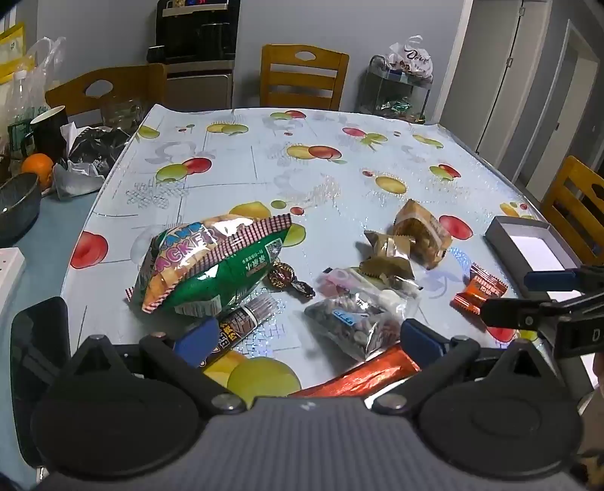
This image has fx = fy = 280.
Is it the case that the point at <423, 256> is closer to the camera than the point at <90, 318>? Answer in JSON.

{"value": false}

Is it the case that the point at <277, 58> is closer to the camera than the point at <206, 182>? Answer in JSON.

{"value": false}

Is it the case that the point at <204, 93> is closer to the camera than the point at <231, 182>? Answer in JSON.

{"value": false}

